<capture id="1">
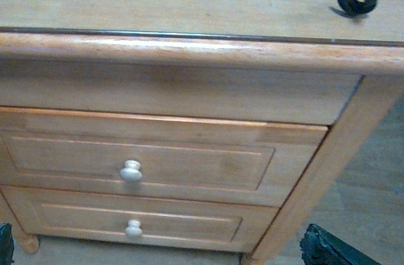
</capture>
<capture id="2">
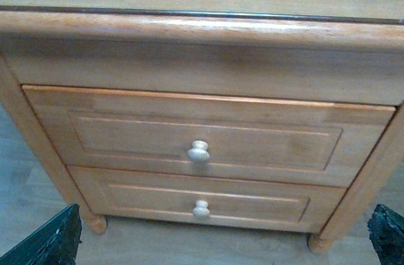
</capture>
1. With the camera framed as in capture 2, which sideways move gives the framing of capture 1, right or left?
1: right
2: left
1: right
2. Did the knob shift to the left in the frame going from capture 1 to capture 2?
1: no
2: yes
1: no
